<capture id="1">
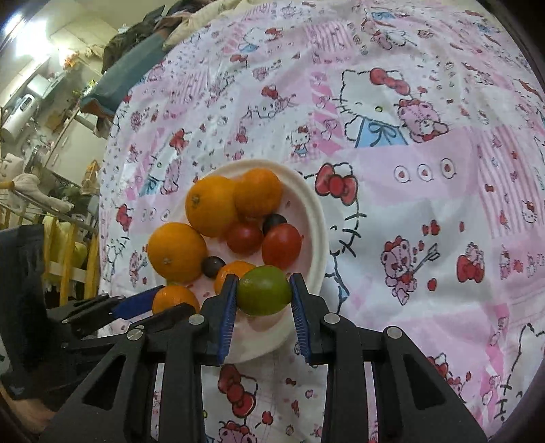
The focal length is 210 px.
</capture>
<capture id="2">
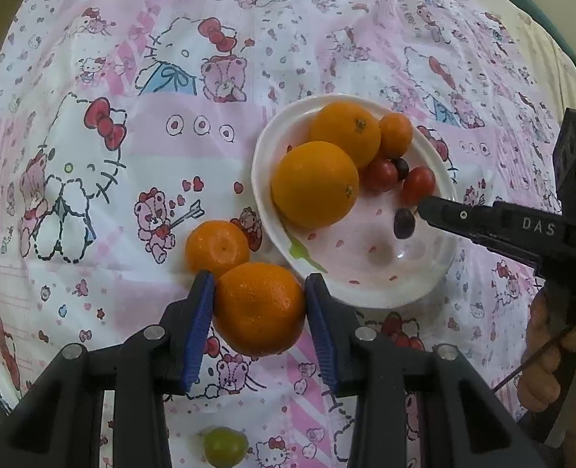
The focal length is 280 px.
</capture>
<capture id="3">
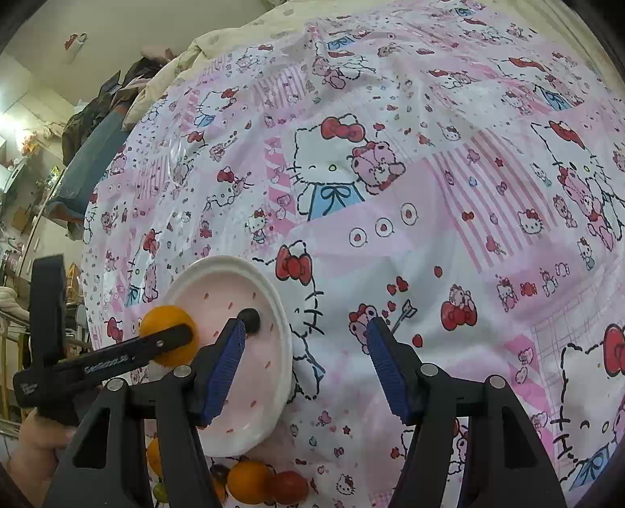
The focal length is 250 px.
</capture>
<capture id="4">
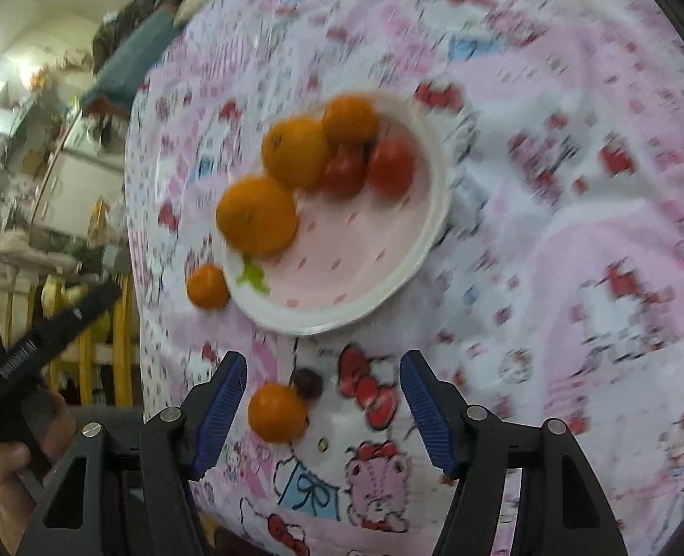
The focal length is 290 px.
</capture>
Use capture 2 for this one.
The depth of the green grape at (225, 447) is 14cm.
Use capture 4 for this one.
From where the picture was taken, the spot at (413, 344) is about 17cm away.
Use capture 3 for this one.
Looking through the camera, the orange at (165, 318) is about 19cm away.
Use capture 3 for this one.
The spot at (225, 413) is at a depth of 19cm.
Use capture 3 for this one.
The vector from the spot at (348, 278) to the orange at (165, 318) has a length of 17cm.
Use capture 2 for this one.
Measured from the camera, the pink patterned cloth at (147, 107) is 20cm away.
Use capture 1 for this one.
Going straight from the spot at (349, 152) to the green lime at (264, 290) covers 14cm.
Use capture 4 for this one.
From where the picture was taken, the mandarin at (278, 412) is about 18cm away.
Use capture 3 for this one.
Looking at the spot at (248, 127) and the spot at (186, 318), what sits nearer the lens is the spot at (186, 318).
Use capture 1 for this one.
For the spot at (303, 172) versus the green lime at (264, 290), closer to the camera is the green lime at (264, 290).
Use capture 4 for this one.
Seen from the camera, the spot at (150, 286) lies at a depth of 31cm.
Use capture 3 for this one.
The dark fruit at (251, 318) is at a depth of 21cm.
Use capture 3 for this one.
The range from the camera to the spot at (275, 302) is 19cm.
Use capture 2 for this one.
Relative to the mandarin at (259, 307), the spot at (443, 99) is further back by 20cm.
